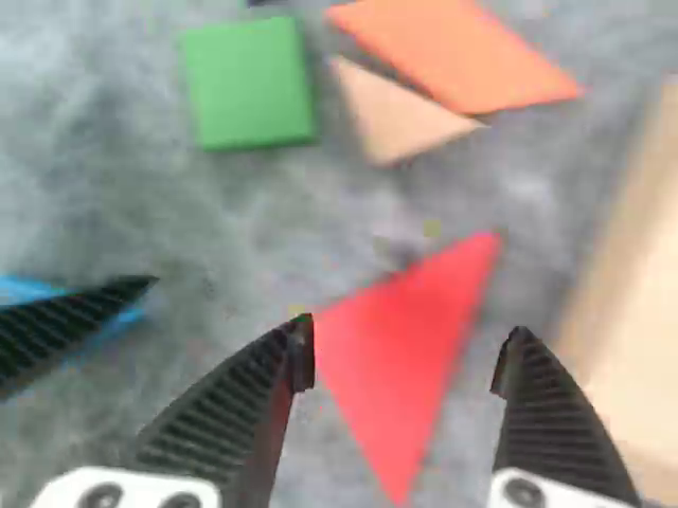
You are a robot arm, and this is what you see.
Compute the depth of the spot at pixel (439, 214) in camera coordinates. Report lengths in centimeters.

15.2 centimeters

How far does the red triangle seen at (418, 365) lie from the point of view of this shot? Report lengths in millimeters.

158 millimeters

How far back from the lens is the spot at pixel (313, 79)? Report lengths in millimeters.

149 millimeters

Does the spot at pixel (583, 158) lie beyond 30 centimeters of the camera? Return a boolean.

false

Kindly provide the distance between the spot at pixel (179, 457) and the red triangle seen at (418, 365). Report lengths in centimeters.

9.4 centimeters

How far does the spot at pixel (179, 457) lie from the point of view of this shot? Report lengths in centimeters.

7.9 centimeters

